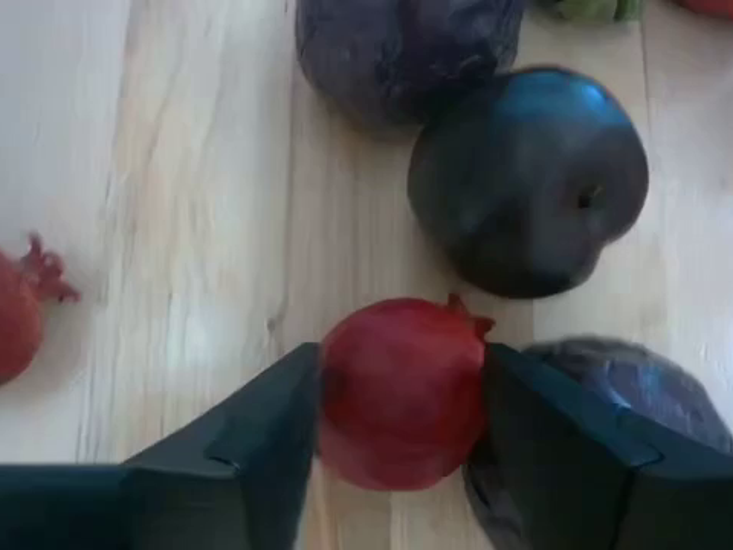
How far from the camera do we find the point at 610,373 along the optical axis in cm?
10.9

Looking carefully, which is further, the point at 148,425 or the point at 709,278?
the point at 709,278

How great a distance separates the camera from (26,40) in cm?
14.9

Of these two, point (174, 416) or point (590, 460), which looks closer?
point (590, 460)

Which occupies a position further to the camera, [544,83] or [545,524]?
[544,83]

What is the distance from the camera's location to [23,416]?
0.129 m

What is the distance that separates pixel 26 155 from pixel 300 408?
12.1 cm

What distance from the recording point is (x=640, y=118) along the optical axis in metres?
0.163

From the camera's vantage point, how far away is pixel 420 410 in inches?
4.13

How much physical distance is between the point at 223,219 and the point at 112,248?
0.105 feet

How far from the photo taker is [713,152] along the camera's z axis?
0.534 ft

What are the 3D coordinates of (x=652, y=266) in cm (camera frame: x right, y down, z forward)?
(8.9, -0.3, 15.3)

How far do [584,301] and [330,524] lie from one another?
9.7 cm

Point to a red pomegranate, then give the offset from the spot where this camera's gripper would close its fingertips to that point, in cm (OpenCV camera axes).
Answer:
(397,391), offset (-0.3, 0.5, -0.4)

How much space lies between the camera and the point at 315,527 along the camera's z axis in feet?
0.426

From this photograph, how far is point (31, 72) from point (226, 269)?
0.085 metres

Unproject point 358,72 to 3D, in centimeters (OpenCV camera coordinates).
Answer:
(-0.2, -5.0, 12.4)

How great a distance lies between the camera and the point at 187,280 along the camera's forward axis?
139 millimetres
